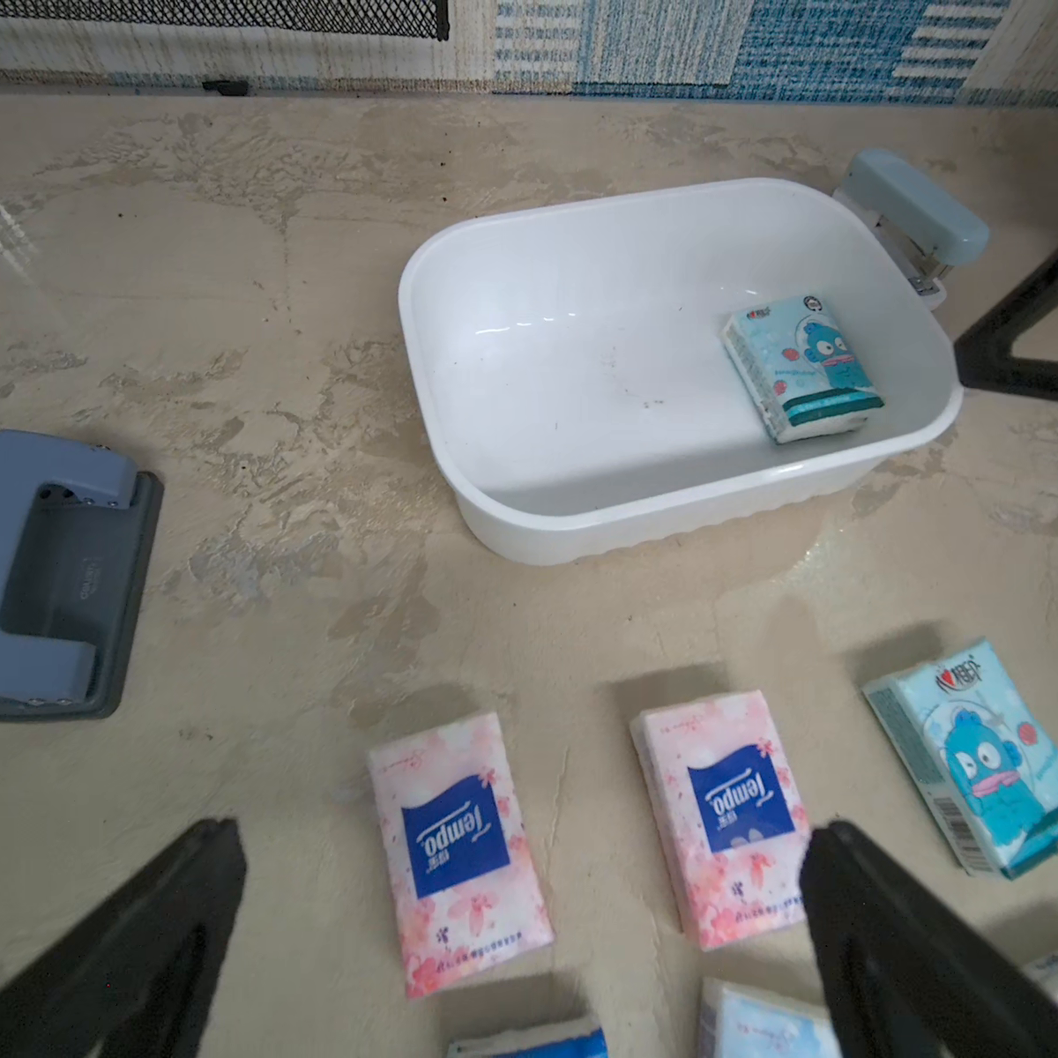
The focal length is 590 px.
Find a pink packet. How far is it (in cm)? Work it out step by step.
Location: (469, 897)
Endpoints: (390, 871), (524, 837)
Size in pixels = sqrt((524 - 390)^2 + (871 - 837)^2) = 138 px
Physical size: about 4.6 cm
Depth = focal length * physical size / size in pixels = 590 * 4.6 / 138 = 19.7 cm
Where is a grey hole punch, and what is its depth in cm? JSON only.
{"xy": [75, 497], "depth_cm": 25.6}
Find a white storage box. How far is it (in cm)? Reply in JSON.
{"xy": [592, 420], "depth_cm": 31.4}
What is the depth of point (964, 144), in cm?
45.0
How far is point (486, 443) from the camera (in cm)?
30.6
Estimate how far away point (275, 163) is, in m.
0.40
